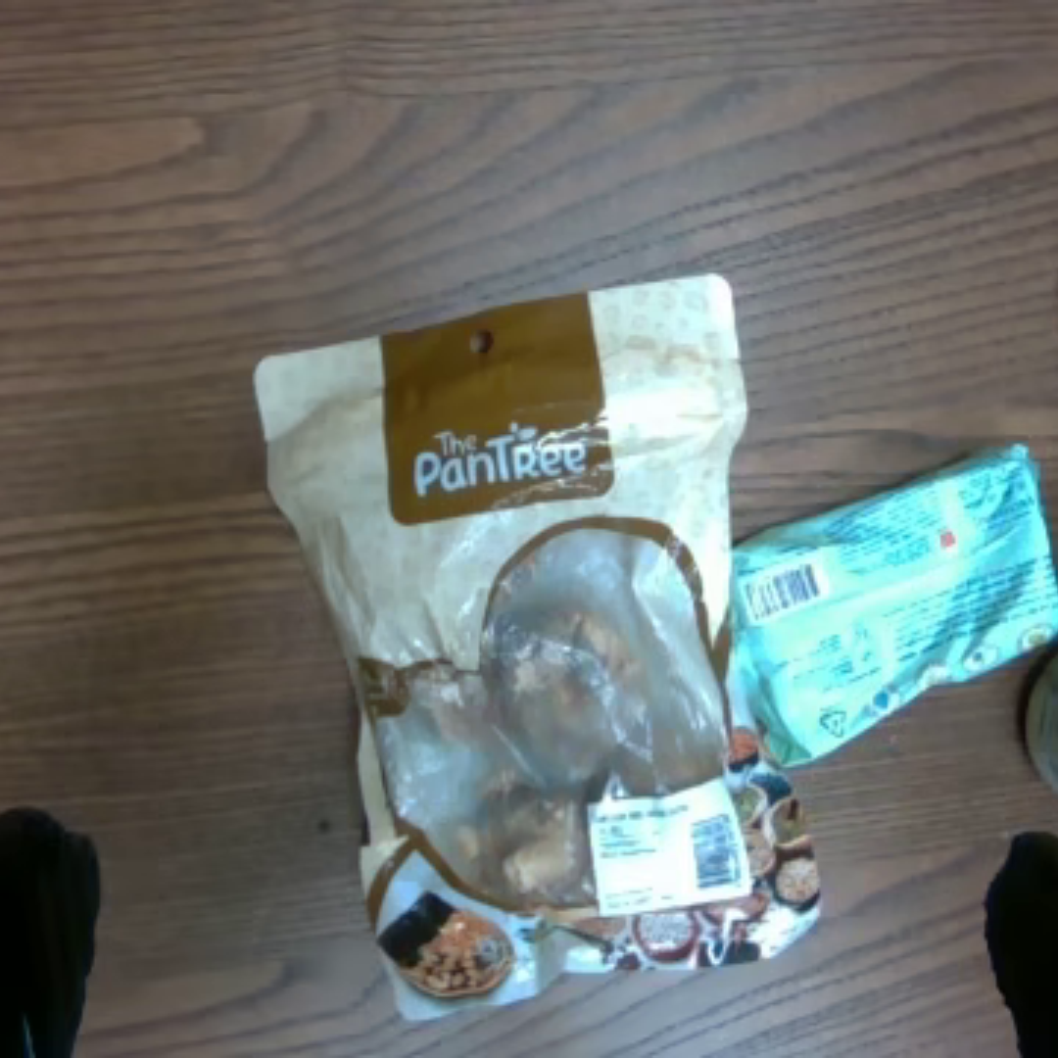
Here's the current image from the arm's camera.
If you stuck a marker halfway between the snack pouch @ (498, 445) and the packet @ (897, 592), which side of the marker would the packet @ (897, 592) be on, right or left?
right
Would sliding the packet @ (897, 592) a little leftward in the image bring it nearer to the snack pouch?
yes
